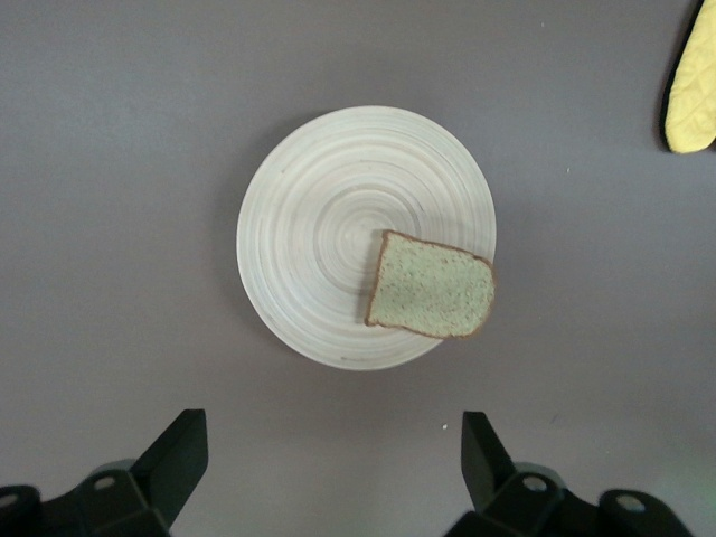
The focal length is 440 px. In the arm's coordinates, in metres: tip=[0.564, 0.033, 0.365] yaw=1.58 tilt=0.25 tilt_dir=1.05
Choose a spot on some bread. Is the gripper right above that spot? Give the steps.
Bread: pixel (433, 290)
Where the gripper would land: (287, 265)
Error right in the image ~ 0.169 m
Error up in the image ~ -0.035 m
Image right, in the arm's axes = (cos(yaw), sin(yaw)) = (cos(1.58), sin(1.58)) = (-0.009, 1.000)
Image up, in the arm's axes = (-sin(yaw), cos(yaw)) = (-1.000, -0.009)
Move = error right * image right + error up * image up = 0.169 * (-0.009, 1.000) + (-0.035) * (-1.000, -0.009) = (0.033, 0.169) m
New position = tip + move = (0.564, 0.033) + (0.033, 0.169) = (0.597, 0.202) m
Length of the move = sqrt(0.033**2 + 0.169**2) = 0.172 m
Lined up (within 0.02 m)? 0.172 >= 0.02, so no
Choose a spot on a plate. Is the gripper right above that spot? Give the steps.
Plate: pixel (364, 170)
Where the gripper would land: (287, 265)
Error right in the image ~ 0.092 m
Error up in the image ~ 0.105 m
Image right, in the arm's axes = (cos(yaw), sin(yaw)) = (cos(1.58), sin(1.58)) = (-0.009, 1.000)
Image up, in the arm's axes = (-sin(yaw), cos(yaw)) = (-1.000, -0.009)
Move = error right * image right + error up * image up = 0.092 * (-0.009, 1.000) + 0.105 * (-1.000, -0.009) = (-0.106, 0.091) m
New position = tip + move = (0.564, 0.033) + (-0.106, 0.091) = (0.458, 0.124) m
Length of the move = sqrt((-0.106)**2 + 0.091**2) = 0.140 m
Lined up (within 0.02 m)? 0.140 >= 0.02, so no
